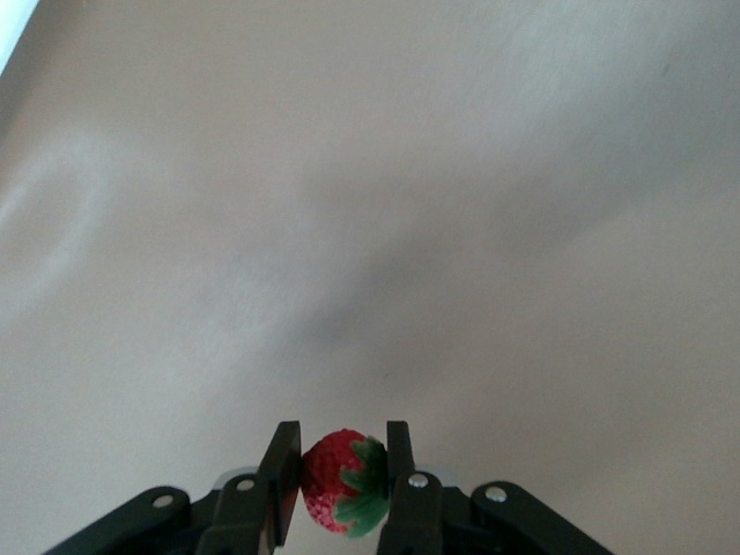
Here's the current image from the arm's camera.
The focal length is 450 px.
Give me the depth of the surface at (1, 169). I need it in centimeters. ~30.1 cm
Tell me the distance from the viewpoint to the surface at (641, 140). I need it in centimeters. ~24.2 cm
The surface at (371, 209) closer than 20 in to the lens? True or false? true
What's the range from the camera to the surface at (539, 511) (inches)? ~4.0 in
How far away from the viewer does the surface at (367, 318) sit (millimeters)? ~307 mm
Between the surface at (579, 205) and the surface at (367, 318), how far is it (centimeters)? ~15.0 cm
